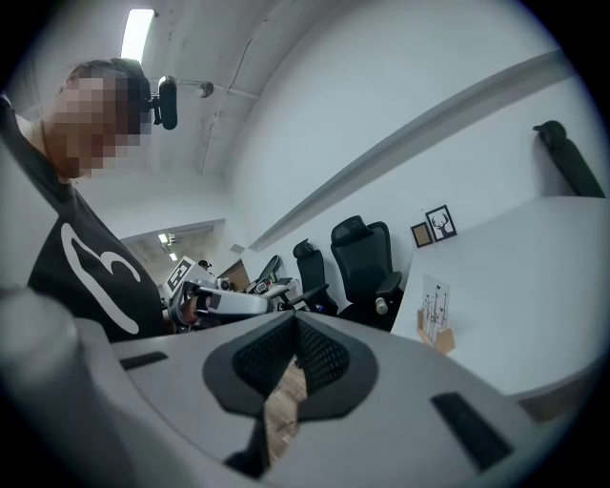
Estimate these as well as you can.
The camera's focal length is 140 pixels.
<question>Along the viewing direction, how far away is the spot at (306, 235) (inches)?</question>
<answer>59.7 inches</answer>
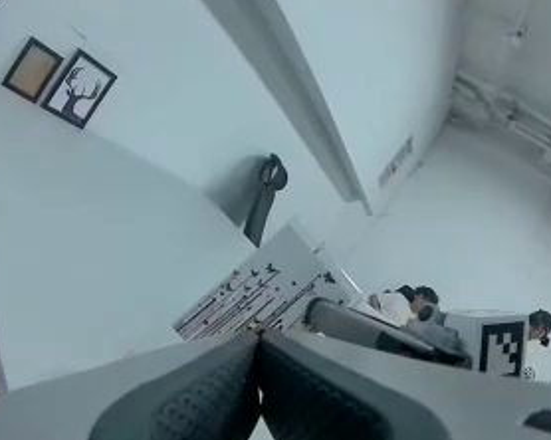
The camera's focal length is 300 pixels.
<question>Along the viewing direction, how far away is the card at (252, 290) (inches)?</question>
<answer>9.6 inches</answer>
